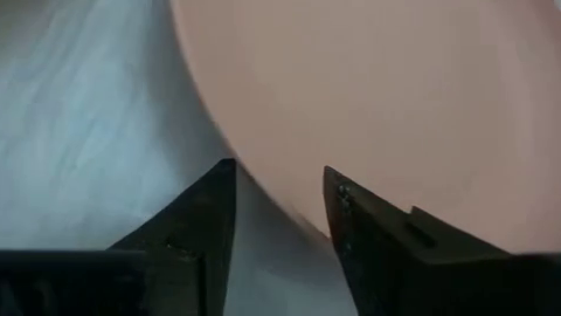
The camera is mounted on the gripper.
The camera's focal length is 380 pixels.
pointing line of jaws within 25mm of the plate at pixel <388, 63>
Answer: no
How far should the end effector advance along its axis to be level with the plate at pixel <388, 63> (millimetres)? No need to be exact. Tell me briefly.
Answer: To be level with the plate at pixel <388, 63>, the gripper must still advance 66mm.
